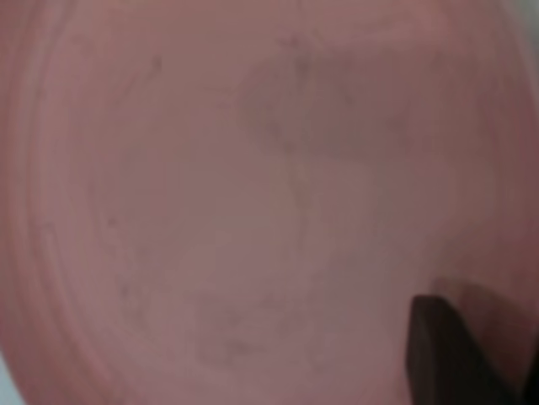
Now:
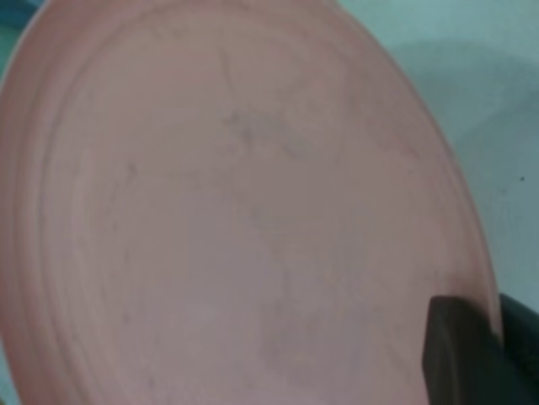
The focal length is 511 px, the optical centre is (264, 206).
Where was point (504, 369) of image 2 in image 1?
on the gripper
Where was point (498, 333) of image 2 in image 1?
on the gripper
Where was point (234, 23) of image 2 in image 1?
out of view
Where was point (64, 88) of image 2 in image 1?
out of view
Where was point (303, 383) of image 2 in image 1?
out of view
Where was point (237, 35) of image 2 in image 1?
out of view
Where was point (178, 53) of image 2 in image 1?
out of view
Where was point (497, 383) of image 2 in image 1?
on the gripper
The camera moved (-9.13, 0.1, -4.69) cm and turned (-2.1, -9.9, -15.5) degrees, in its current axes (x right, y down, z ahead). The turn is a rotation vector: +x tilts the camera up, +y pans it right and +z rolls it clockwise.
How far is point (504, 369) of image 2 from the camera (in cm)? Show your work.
Same point in image 1: it moves with the camera, so can't triangulate
Estimated depth ≈ 9.3 cm
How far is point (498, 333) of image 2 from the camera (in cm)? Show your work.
Same point in image 1: it moves with the camera, so can't triangulate
Estimated depth ≈ 11.6 cm
